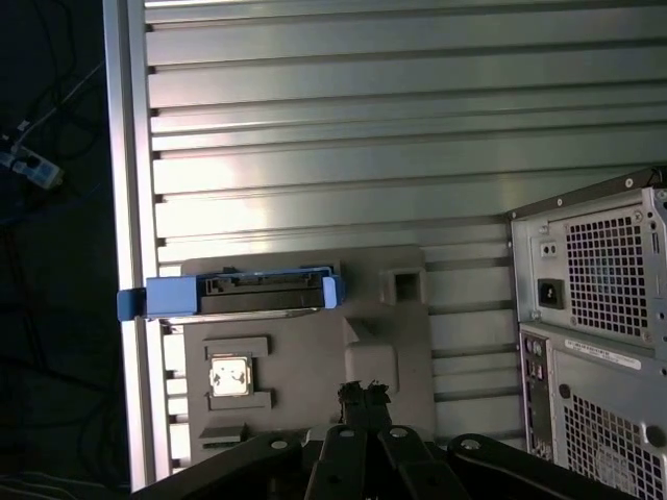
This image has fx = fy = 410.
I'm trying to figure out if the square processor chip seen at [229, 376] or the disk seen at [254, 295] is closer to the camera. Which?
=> disk
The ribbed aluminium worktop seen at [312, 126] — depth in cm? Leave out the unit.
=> 37.5
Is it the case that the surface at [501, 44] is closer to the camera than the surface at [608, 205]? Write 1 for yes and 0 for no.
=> 0
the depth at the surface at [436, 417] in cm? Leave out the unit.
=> 37.0
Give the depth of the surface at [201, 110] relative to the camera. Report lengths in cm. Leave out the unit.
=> 37.3
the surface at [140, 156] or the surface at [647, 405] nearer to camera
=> surface at [647, 405]
